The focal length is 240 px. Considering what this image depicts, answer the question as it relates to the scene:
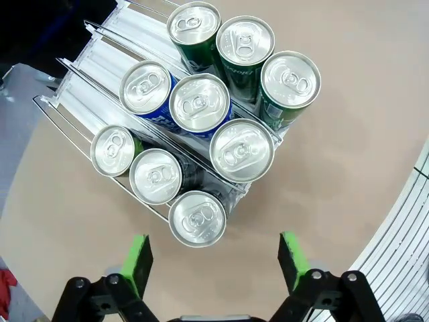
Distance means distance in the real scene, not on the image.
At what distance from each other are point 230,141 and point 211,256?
0.212 metres

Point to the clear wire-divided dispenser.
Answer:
[101,63]

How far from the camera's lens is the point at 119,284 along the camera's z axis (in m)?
0.094

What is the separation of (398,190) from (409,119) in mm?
119

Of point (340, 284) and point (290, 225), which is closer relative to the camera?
point (340, 284)

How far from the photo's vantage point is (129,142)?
0.726 feet

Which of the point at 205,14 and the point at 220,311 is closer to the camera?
the point at 205,14

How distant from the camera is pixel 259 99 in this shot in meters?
0.234

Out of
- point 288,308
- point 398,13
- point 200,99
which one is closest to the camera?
point 288,308

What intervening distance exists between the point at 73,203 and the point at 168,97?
0.291 m

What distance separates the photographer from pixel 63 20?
0.350m

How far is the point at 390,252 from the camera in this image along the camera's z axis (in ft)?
1.371

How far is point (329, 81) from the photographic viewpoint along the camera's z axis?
317 mm

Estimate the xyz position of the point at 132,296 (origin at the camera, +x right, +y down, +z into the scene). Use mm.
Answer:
(-36, 57, 88)

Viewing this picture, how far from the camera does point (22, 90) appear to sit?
142.5cm

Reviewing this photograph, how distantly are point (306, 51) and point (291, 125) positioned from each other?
12.0 centimetres

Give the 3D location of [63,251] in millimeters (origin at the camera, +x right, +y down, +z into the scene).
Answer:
(-282, 165, 366)

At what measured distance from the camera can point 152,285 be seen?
0.344 m
